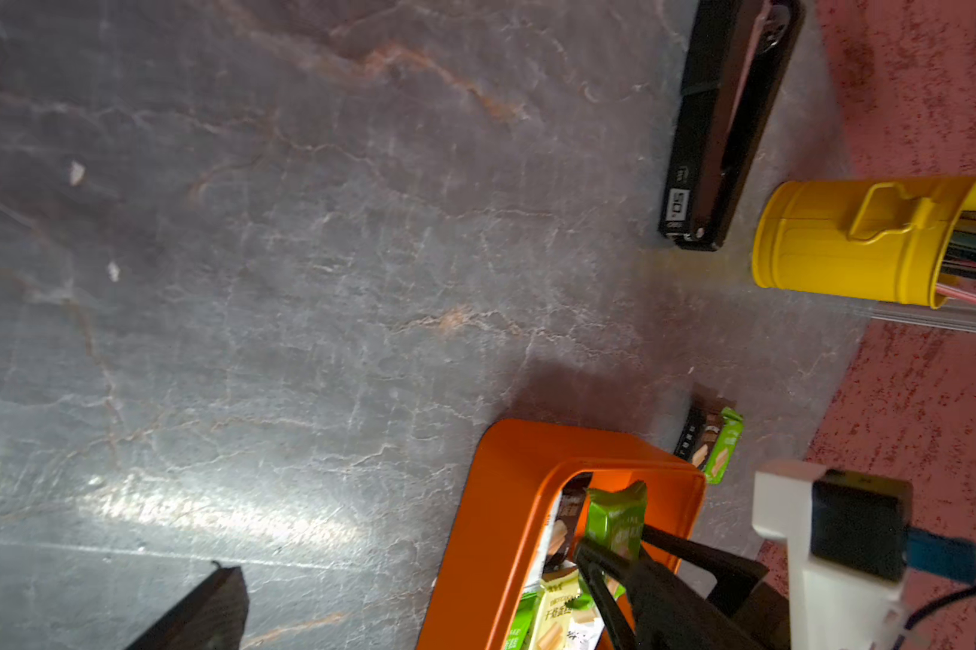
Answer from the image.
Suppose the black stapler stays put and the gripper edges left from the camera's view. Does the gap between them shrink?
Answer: no
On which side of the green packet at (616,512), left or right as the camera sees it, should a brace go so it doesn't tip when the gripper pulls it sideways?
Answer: left
